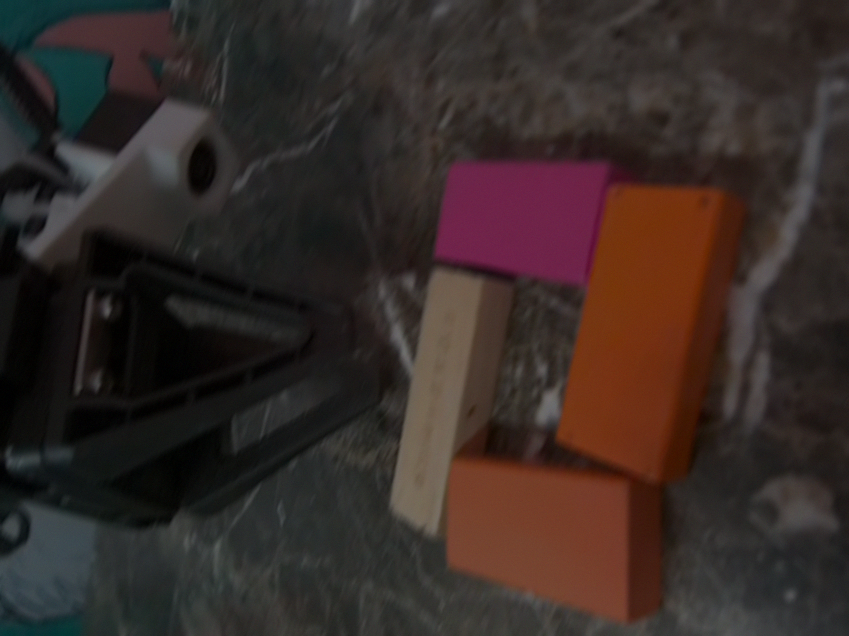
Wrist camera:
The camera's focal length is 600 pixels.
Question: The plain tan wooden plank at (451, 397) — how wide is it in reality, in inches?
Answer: The physical width of the plain tan wooden plank at (451, 397) comes out to 1.1 inches.

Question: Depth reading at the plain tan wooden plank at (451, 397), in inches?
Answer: From the look of it, the plain tan wooden plank at (451, 397) is 7.1 inches from the camera.

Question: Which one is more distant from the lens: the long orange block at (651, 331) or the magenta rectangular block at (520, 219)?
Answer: Between the long orange block at (651, 331) and the magenta rectangular block at (520, 219), the object deeper in the scene is the magenta rectangular block.

